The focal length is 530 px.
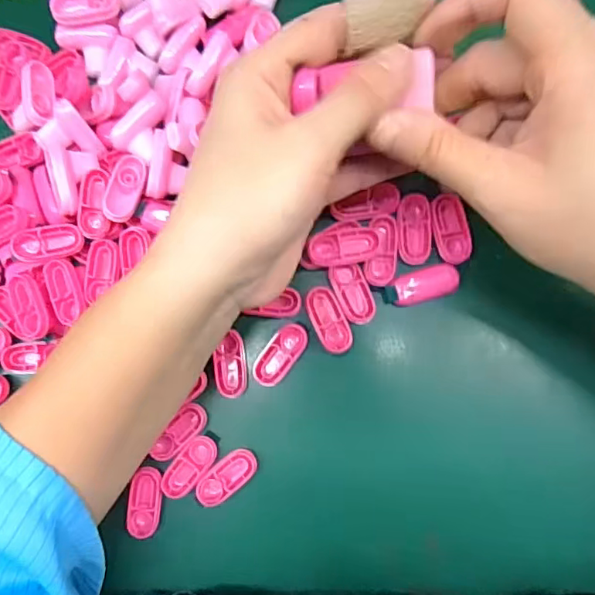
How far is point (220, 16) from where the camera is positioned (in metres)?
0.284

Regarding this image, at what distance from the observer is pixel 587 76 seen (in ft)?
0.582

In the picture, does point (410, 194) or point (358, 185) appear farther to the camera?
point (410, 194)

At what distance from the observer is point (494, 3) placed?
0.193m

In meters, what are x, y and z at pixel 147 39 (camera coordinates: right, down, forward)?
(-0.081, -0.135, 0.284)

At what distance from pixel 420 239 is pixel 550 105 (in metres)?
0.096

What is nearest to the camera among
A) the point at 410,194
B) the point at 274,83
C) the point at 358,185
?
the point at 274,83

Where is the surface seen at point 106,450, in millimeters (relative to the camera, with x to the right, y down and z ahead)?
(-77, 61, 199)

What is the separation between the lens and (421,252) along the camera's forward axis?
0.892 ft

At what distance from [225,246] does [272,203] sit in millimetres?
21

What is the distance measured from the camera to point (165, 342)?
0.189m

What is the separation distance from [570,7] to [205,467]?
0.229 meters

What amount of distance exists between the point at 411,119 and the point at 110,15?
17.6cm

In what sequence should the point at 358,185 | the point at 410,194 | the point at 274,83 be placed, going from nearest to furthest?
the point at 274,83 → the point at 358,185 → the point at 410,194

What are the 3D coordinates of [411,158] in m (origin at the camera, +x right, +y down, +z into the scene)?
(0.041, -0.051, 0.209)

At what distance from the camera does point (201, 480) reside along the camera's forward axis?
253mm

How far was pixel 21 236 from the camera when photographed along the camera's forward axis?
252mm

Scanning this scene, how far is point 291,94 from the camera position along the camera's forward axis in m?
0.207

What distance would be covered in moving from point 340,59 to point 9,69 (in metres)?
0.176

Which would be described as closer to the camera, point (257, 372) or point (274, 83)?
point (274, 83)

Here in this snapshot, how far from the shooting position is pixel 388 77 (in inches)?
7.84

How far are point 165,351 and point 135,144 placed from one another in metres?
0.123

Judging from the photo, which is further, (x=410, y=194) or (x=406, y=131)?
(x=410, y=194)
